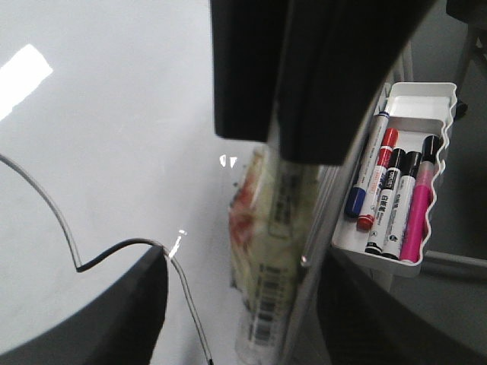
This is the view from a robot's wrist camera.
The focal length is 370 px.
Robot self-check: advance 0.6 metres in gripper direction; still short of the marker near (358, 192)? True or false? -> false
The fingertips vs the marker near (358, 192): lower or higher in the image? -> lower
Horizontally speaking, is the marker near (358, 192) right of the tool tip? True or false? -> true
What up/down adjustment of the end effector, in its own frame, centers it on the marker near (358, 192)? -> 0.102 metres down
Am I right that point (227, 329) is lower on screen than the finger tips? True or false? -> true
